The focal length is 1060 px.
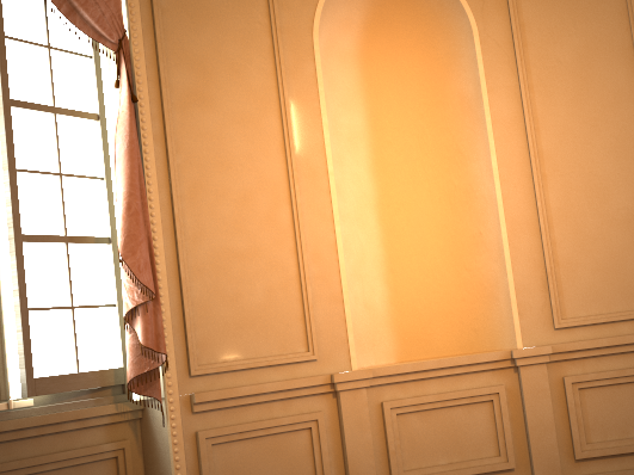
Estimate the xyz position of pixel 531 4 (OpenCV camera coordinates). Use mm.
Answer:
(1221, -1327, 5927)

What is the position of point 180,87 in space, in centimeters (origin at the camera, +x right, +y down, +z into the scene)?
(-68, -75, 537)

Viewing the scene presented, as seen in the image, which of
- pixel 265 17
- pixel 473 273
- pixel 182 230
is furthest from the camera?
pixel 473 273

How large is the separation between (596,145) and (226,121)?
2056 mm

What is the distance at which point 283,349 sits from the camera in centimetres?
542

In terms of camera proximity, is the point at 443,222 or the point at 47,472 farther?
the point at 443,222

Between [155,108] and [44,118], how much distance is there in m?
0.54

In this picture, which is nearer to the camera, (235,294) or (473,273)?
(235,294)

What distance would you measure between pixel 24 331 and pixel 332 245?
1654 mm

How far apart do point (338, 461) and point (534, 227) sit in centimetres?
166

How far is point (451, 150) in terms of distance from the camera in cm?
614

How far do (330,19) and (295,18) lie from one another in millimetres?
404

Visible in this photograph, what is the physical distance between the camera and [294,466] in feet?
17.6

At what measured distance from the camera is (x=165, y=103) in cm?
528

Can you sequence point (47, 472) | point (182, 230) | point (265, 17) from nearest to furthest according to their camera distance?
point (47, 472), point (182, 230), point (265, 17)

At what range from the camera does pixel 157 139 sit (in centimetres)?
525

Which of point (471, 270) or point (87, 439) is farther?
point (471, 270)

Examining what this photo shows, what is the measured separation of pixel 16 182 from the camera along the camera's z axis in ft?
15.8

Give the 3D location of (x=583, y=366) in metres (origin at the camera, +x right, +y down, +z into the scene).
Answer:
(1.45, 0.71, 5.72)

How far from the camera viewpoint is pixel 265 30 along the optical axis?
5637 mm

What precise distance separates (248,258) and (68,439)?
1.23 metres

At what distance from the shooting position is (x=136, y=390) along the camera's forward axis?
5.11 m

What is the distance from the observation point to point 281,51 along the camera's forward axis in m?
5.63
